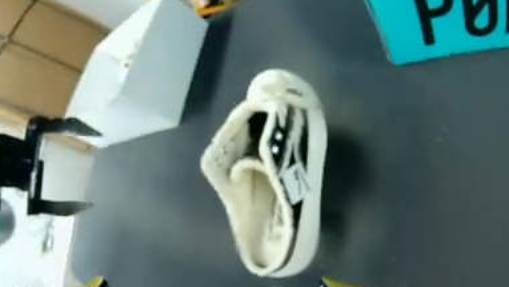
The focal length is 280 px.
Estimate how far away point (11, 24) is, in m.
1.074
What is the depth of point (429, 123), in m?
0.233
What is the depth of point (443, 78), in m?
0.227
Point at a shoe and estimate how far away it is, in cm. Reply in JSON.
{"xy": [263, 159], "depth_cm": 24.9}
